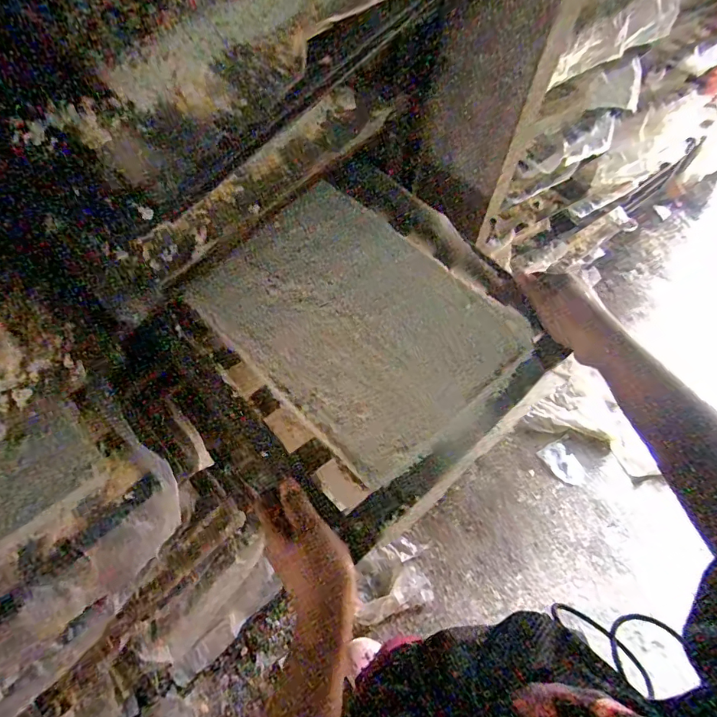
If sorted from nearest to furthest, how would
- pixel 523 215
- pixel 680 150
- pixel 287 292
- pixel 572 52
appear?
pixel 287 292 < pixel 572 52 < pixel 523 215 < pixel 680 150

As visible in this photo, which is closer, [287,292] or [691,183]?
[287,292]

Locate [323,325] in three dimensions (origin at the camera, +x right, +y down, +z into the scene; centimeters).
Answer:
(-3.6, -3.3, 46.8)

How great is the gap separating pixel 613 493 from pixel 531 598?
0.45 m

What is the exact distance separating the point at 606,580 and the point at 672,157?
1.27 m

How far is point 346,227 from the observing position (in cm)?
52.3

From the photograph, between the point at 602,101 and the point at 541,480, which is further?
the point at 541,480

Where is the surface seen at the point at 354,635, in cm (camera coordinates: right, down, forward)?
(-1.0, 75.0, 124.3)

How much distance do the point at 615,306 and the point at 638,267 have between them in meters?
0.26

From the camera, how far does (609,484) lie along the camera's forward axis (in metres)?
1.49

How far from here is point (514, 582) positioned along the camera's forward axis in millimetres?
1342

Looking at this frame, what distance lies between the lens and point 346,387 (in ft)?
1.43

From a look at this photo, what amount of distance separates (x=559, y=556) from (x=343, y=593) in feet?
2.17

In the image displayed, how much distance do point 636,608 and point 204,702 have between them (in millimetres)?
1224

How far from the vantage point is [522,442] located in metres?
1.59

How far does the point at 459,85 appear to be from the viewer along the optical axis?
0.52 metres

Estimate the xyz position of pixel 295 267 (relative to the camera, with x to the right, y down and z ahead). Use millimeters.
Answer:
(-69, -99, 500)

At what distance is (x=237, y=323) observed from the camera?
47.4 centimetres

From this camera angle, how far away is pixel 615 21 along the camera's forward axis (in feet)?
1.97

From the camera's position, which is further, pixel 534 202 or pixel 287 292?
pixel 534 202

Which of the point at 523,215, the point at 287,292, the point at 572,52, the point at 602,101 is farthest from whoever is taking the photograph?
the point at 523,215

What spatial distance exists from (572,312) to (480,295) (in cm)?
9.2

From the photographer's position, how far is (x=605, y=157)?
98.5 centimetres
